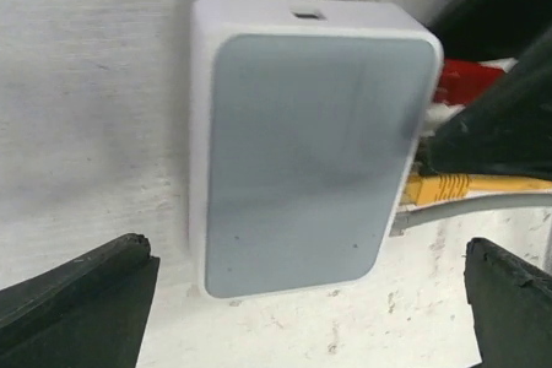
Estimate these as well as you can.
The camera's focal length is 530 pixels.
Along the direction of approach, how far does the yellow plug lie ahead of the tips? Approximately 4.3 centimeters.
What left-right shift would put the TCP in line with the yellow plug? Right by 4.6 centimeters.
